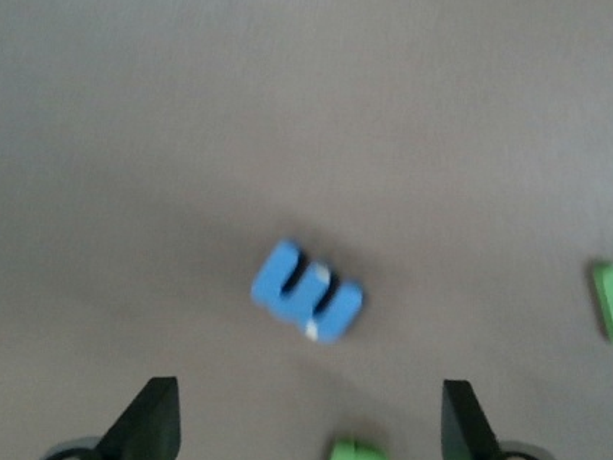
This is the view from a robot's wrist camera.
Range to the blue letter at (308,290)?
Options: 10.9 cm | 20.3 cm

20.3 cm

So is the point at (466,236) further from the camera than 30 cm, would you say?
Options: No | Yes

No

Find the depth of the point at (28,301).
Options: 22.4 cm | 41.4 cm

22.4 cm

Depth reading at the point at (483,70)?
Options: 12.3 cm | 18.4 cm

18.4 cm

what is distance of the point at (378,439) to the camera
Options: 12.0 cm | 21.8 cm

21.8 cm

